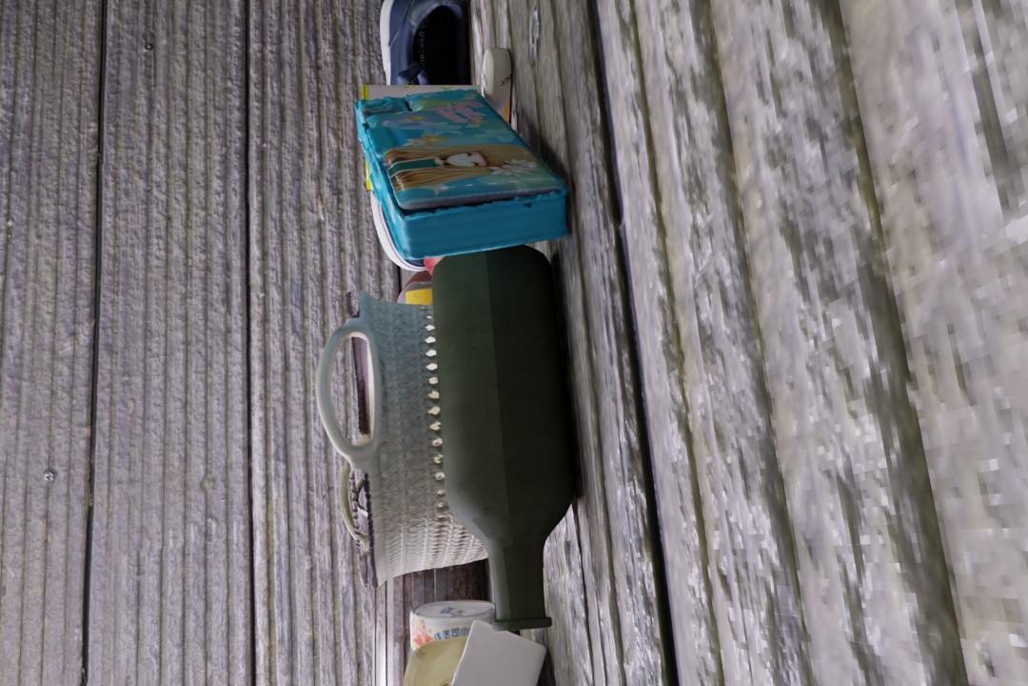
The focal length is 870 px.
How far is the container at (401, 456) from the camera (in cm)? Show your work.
Edges: (360, 292), (421, 570)
Real span ≈ 20.9 cm
Span in the image = √((421 - 360)² + (570 - 292)²) = 285 px
Depth = focal length × real span / span in the image = 870 × 20.9 / 285 = 63.8 cm
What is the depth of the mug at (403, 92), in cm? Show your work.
Edges: (367, 189), (477, 87)
Real span ≈ 12.2 cm
Span in the image = √((477 - 367)² + (189 - 87)²) = 150 px
Depth = focal length × real span / span in the image = 870 × 12.2 / 150 = 70.8 cm
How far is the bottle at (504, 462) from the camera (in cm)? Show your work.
Edges: (494, 250), (521, 630)
Real span ≈ 21.1 cm
Span in the image = √((521 - 494)² + (630 - 250)²) = 381 px
Depth = focal length × real span / span in the image = 870 × 21.1 / 381 = 48.2 cm
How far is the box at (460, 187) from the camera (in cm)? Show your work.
Edges: (383, 215), (566, 184)
Real span ≈ 11.4 cm
Span in the image = √((566 - 383)² + (215 - 184)²) = 186 px
Depth = focal length × real span / span in the image = 870 × 11.4 / 186 = 53.3 cm
